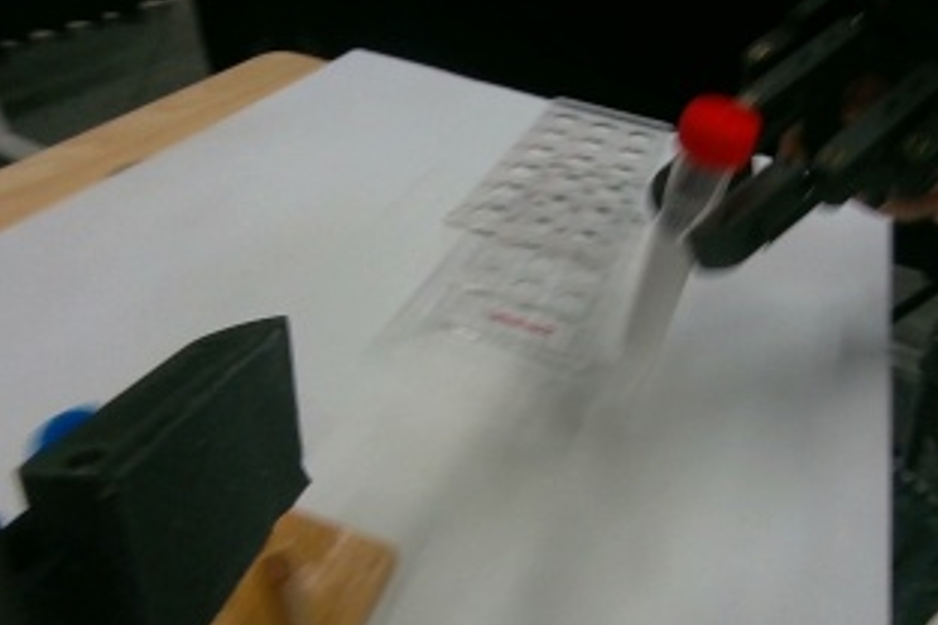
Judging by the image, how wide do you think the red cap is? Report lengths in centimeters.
2.2

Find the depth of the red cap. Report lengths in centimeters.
17.7

